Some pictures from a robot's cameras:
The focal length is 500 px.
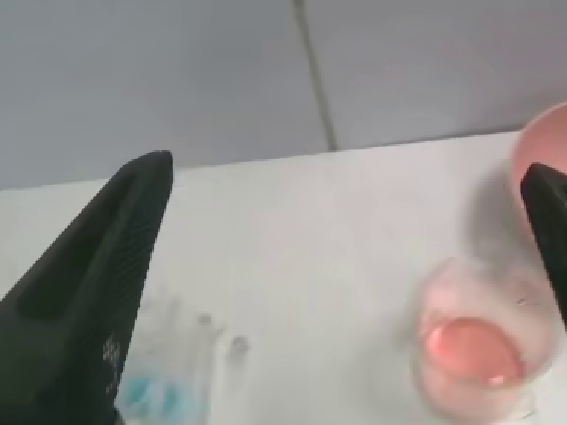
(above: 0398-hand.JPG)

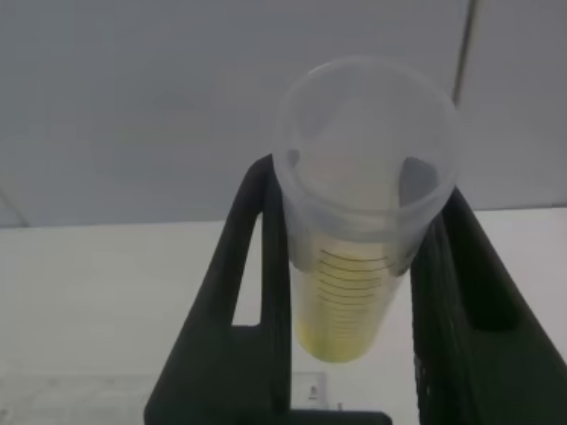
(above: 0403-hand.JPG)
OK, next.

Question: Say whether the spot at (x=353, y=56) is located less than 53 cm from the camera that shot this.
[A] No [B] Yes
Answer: [B]

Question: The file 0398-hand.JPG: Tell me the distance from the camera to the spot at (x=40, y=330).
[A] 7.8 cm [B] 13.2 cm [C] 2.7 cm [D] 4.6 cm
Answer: [A]

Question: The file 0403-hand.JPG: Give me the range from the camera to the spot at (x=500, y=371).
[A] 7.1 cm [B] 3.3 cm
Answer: [A]

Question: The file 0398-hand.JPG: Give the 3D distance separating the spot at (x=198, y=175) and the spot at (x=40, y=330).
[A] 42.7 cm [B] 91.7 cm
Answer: [A]

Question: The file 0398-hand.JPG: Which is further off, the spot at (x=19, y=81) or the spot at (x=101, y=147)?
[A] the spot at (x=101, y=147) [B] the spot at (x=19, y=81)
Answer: [A]

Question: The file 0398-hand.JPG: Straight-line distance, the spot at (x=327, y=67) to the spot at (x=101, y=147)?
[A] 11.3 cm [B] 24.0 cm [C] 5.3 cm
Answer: [B]

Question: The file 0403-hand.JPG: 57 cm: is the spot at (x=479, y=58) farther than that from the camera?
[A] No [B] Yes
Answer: [A]

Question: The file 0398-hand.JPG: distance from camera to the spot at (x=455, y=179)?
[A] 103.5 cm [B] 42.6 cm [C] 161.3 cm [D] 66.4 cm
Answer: [B]

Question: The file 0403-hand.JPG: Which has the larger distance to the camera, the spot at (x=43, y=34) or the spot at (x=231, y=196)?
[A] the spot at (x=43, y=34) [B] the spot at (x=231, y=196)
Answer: [B]

